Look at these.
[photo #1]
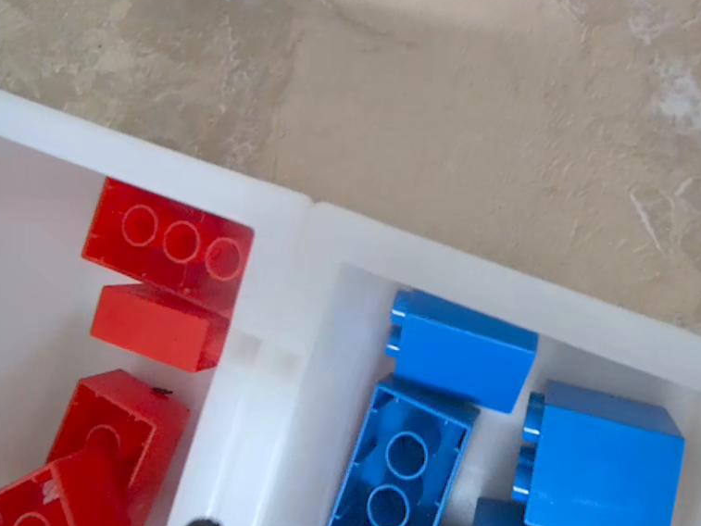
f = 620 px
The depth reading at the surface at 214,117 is 246 mm.
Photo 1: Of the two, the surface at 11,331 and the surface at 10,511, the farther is the surface at 11,331.
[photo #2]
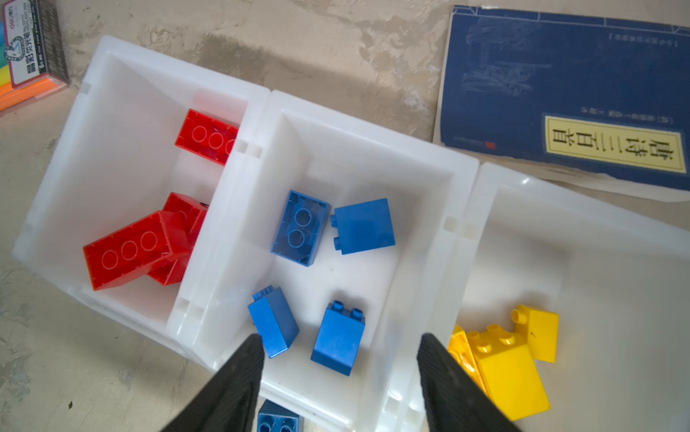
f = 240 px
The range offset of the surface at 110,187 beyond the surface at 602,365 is 44 mm.
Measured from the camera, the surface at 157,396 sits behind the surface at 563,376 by 50 mm.
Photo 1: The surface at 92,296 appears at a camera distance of 263 mm.
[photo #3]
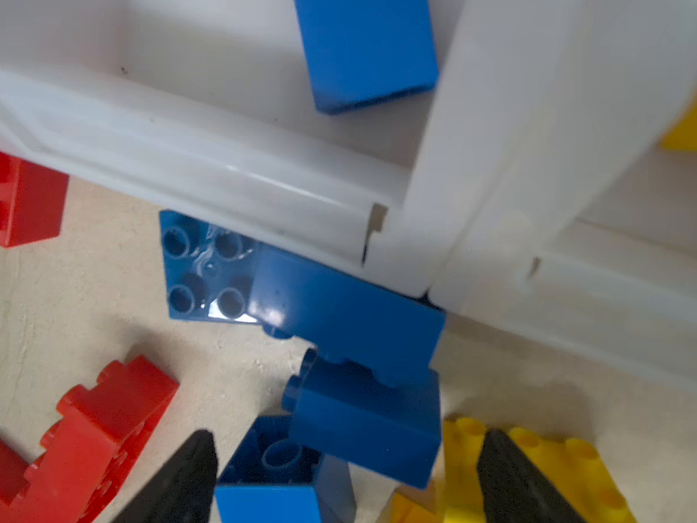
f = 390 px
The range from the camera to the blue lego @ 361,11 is 91 mm.
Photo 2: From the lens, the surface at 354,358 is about 182 mm away.
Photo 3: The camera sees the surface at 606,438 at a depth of 125 mm.
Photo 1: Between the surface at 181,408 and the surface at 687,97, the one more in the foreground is the surface at 687,97.
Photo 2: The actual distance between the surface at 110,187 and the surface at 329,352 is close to 204 mm.
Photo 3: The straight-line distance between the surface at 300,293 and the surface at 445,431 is 67 mm.
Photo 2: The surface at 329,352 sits 183 mm from the camera.
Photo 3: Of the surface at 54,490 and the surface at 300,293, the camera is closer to the surface at 300,293.
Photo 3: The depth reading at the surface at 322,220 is 84 mm.
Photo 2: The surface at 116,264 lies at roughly 175 mm from the camera.
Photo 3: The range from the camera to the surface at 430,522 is 134 mm.
